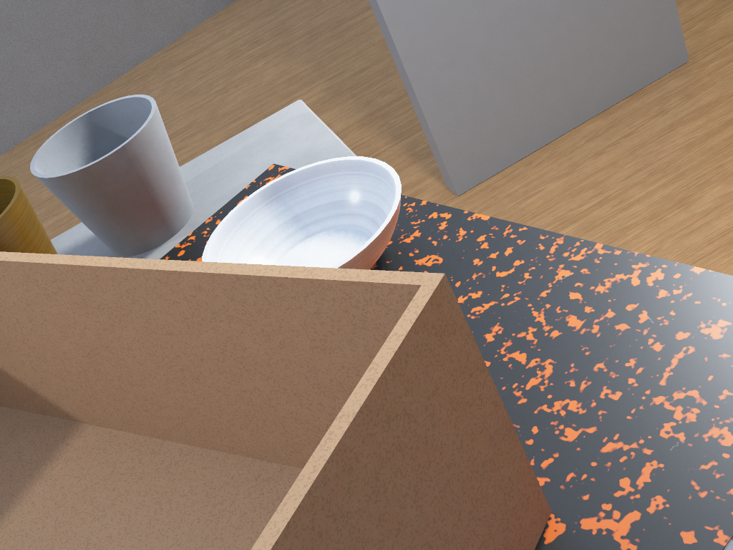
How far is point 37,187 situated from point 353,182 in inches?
114.19

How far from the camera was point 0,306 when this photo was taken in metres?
0.478

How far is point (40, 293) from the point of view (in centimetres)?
44.6

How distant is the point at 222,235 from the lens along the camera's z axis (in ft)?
1.874

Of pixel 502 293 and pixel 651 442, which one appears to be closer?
pixel 651 442

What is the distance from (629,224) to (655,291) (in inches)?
61.05

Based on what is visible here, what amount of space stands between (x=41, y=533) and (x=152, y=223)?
23.2 centimetres

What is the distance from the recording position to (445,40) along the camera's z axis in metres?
2.066

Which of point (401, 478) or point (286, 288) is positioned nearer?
point (401, 478)

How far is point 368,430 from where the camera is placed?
0.280m

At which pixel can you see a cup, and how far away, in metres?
[123, 181], 0.621 metres

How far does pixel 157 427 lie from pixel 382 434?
230mm

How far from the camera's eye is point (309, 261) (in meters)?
0.566

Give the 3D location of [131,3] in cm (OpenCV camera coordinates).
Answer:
(-87.4, -101.0, 372.5)

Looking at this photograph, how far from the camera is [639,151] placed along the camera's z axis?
2.116m

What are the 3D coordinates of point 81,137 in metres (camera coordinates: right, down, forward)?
(-0.194, -0.093, 0.680)

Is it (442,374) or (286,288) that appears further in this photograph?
(286,288)

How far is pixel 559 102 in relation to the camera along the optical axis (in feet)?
7.319
